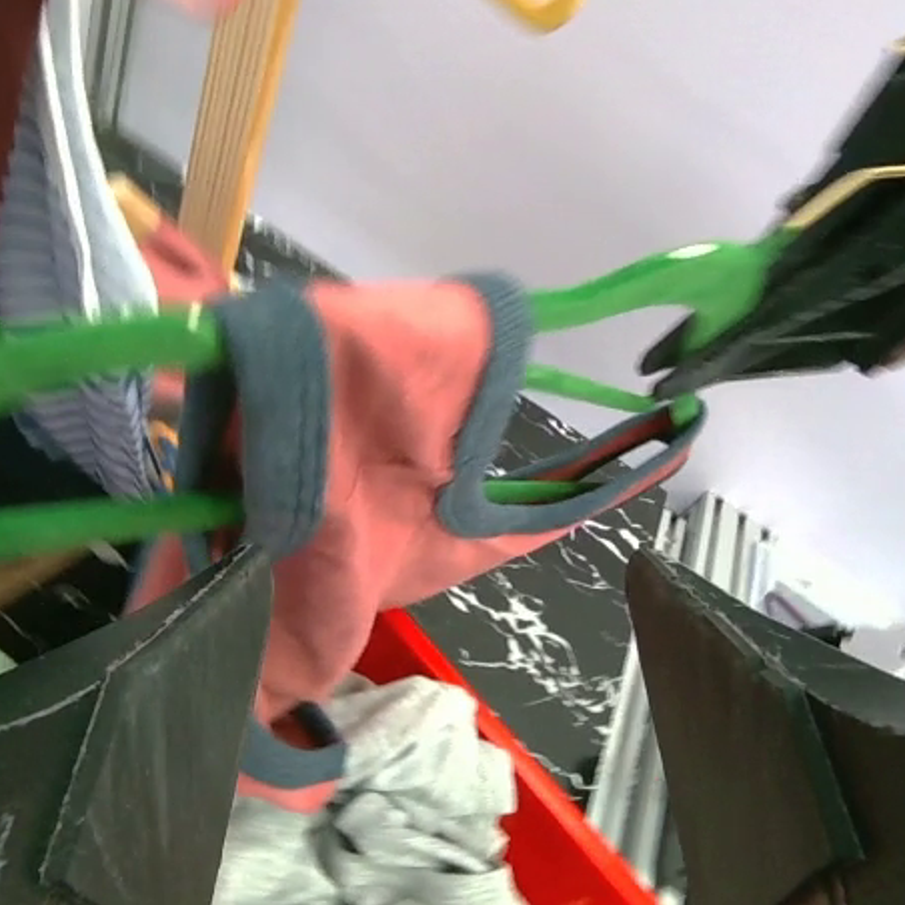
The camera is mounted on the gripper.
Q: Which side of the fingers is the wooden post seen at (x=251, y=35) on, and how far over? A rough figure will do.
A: Estimate: 0.13 meters left.
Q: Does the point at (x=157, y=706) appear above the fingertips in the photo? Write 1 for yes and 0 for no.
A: 0.
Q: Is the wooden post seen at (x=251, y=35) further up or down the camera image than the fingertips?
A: In the camera image, the wooden post seen at (x=251, y=35) appears further up.
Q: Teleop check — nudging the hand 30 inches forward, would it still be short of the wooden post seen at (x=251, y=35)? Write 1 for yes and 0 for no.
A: 0
